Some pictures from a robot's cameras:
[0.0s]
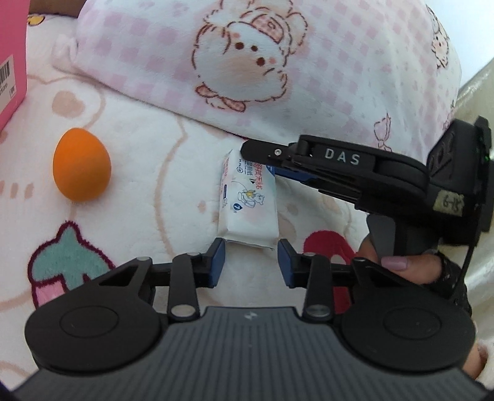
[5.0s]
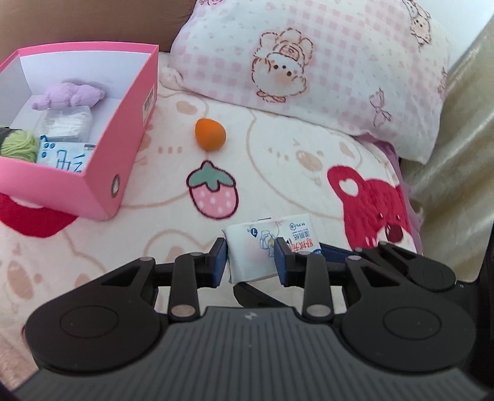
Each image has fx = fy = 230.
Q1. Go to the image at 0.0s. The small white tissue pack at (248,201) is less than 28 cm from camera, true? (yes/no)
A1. yes

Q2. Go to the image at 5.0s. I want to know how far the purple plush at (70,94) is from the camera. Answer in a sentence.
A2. It's roughly 23.5 cm from the lens.

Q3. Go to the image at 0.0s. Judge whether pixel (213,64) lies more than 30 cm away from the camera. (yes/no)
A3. no

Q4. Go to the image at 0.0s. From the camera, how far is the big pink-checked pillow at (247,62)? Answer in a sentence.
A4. Its depth is about 18.8 cm.

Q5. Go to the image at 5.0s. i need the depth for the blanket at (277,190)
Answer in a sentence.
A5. The camera is 31.4 cm from the blanket at (277,190).

